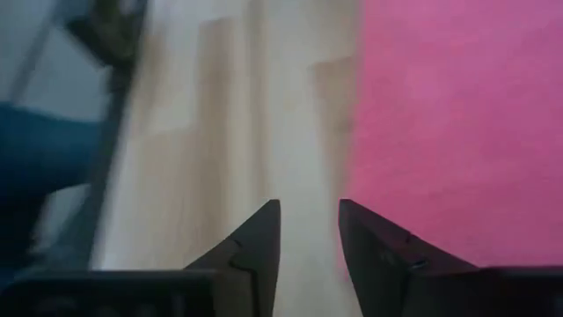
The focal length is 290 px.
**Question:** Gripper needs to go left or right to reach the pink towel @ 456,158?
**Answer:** right

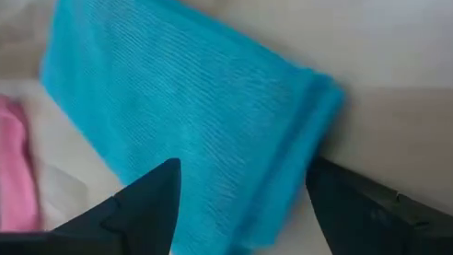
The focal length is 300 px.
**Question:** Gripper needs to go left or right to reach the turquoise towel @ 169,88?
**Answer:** left

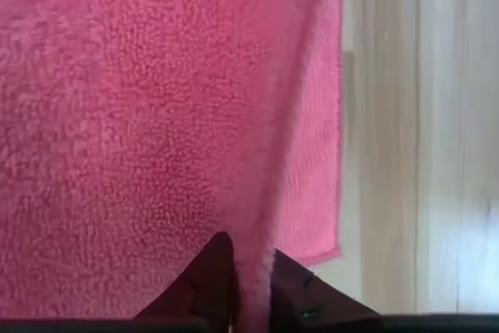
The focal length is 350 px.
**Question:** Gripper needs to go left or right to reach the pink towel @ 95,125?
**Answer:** left

